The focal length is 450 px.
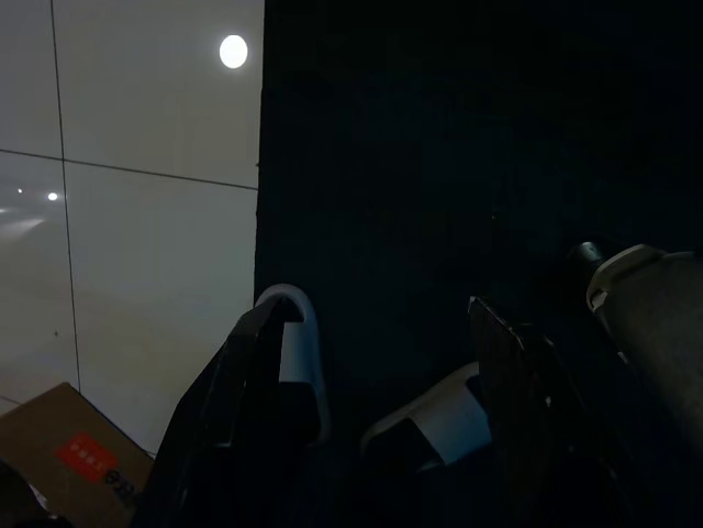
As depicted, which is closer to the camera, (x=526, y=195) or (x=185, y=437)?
(x=185, y=437)

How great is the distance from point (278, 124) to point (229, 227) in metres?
0.161

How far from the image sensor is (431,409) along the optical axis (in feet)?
1.860

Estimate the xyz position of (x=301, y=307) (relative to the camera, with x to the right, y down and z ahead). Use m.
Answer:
(-0.077, 0.061, 0.616)

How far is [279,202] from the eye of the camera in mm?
604

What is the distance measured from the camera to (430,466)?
578 millimetres

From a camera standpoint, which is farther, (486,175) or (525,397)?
(486,175)

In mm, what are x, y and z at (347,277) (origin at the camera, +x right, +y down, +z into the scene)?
(-12, 19, 598)

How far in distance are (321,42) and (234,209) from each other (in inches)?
9.78

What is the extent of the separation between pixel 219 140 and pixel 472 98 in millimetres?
341

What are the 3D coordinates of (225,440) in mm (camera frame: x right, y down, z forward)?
(-20, 26, 66)

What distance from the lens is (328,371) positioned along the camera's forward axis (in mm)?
622

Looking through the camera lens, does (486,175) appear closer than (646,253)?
No

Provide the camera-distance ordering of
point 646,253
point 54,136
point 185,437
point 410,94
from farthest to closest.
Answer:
point 54,136 > point 410,94 > point 646,253 > point 185,437

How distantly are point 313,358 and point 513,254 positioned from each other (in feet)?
0.997

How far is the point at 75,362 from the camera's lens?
0.795 m

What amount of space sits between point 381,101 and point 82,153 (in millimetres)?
492

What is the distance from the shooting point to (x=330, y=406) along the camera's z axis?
62.5cm

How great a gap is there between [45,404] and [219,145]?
59.8 centimetres

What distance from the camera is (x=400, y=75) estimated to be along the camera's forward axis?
527 millimetres

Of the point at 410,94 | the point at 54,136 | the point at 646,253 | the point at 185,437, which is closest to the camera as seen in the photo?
the point at 185,437

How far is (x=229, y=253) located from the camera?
639 millimetres

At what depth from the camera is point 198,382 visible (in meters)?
0.078
